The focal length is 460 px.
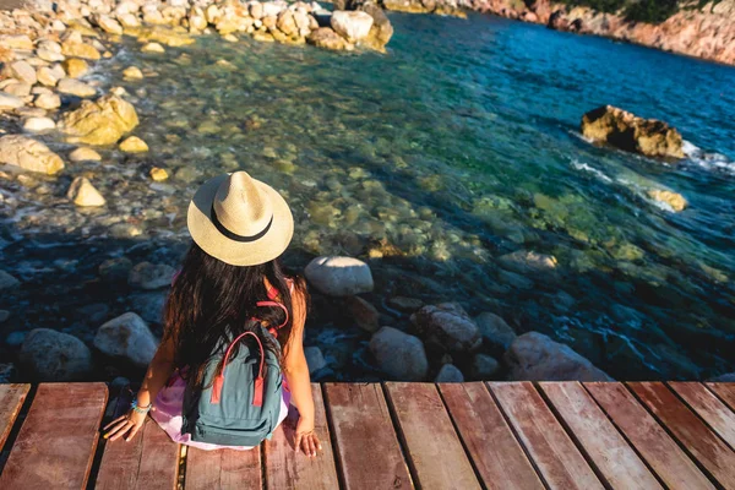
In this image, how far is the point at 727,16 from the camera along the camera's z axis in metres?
63.6

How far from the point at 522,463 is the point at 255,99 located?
10.4 m

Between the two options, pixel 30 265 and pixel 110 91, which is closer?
pixel 30 265

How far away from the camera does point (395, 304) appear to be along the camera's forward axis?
5609mm

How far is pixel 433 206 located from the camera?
800 centimetres

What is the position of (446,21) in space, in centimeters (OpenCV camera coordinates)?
(658, -1862, 3872)

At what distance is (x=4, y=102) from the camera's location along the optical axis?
26.3 feet

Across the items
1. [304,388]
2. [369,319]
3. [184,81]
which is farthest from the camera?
[184,81]

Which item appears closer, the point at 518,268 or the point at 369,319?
the point at 369,319

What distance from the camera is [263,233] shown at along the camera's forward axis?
2057mm

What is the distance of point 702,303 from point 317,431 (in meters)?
6.70

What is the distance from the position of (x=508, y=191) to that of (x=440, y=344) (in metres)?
5.23

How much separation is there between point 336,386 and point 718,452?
2682 mm

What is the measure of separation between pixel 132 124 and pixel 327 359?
6400 millimetres

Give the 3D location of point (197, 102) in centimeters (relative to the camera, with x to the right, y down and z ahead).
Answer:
(-377, -317, 1034)

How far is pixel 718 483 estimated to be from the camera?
2961mm

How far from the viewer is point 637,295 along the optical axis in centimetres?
679

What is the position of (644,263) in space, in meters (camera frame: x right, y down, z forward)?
(4.55, 0.31, 7.63)

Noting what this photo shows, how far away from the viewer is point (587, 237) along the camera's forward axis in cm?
805

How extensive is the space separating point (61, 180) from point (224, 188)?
597 centimetres

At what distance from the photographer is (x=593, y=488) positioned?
280cm

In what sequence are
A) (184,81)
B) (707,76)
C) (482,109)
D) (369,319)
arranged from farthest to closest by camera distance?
(707,76) → (482,109) → (184,81) → (369,319)

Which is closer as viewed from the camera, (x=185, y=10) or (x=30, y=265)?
(x=30, y=265)
